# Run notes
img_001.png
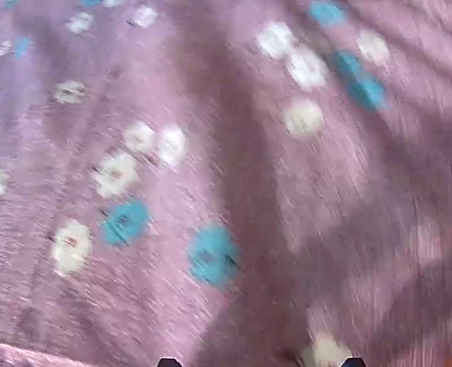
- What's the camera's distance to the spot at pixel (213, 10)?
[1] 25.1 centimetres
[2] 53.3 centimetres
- [1]
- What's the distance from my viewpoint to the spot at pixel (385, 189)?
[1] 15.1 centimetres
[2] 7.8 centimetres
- [1]
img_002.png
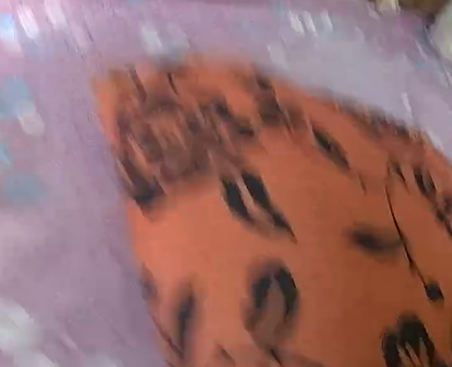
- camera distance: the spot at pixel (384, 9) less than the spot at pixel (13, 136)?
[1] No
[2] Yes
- [1]
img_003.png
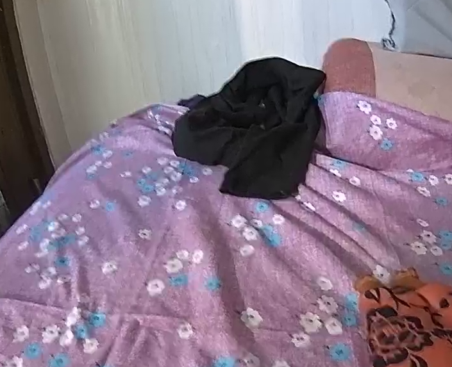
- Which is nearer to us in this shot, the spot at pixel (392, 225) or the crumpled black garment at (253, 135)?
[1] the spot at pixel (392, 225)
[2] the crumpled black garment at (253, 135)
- [1]
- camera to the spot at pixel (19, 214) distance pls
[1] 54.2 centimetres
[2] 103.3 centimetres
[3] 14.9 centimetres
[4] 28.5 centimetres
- [2]
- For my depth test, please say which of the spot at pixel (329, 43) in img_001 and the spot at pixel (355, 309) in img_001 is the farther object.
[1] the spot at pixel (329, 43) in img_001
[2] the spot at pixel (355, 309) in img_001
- [1]
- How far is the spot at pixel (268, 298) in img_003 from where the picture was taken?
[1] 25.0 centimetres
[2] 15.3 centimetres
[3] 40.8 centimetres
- [3]
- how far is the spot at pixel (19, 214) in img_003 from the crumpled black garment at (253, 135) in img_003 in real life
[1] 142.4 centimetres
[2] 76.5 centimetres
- [2]
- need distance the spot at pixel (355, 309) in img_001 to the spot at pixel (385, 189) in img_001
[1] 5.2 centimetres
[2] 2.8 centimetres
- [1]
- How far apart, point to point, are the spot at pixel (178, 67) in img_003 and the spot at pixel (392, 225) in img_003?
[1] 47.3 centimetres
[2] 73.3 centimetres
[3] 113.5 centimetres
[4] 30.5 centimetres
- [2]
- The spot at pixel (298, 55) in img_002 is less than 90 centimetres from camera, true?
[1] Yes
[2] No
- [1]
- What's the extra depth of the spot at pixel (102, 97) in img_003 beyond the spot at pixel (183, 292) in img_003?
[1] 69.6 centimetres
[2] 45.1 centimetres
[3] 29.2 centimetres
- [1]
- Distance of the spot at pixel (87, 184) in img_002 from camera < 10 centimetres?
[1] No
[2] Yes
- [1]
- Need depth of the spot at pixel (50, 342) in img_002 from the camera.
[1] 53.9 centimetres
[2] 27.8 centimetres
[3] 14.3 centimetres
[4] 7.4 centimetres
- [3]
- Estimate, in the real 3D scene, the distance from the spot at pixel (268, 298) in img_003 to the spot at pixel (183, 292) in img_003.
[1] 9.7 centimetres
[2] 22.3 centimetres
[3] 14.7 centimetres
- [1]
